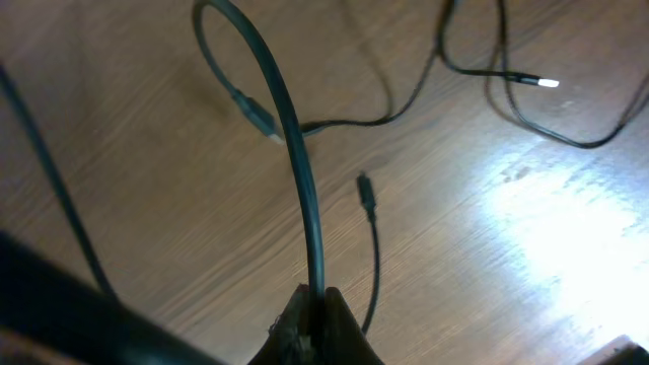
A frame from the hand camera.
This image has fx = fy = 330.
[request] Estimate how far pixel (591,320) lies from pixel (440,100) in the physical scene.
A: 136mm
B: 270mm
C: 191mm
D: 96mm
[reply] B
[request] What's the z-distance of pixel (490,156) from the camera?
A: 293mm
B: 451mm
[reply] A
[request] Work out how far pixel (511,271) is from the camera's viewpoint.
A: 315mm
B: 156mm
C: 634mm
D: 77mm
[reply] A
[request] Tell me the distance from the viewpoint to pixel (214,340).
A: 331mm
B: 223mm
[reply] A
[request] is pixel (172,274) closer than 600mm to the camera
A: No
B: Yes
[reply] B
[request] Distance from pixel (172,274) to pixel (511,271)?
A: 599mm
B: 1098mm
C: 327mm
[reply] C
